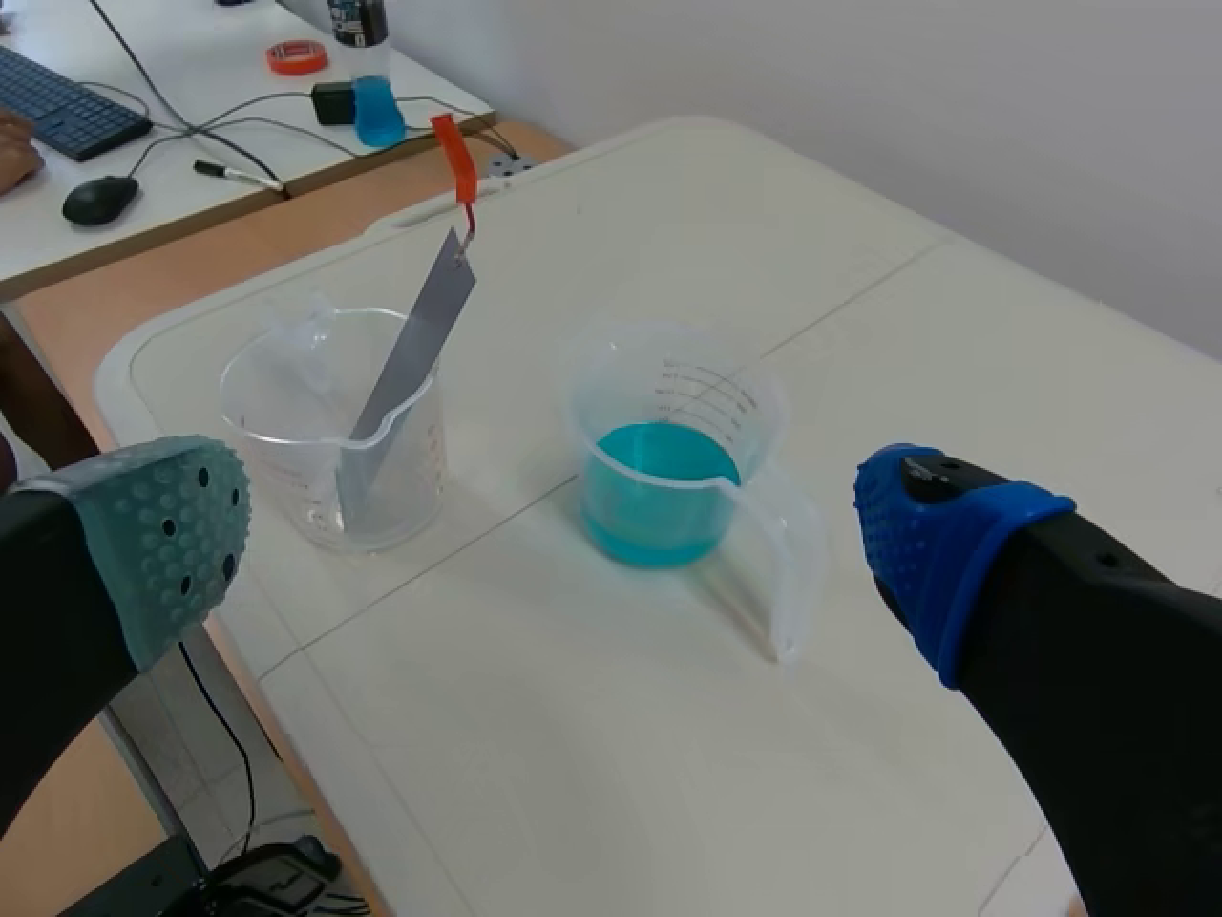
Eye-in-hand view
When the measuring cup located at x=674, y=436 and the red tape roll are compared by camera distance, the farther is the red tape roll.
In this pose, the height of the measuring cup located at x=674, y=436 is 82 mm.
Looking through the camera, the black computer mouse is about 880 mm away.
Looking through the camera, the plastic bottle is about 915 mm away.
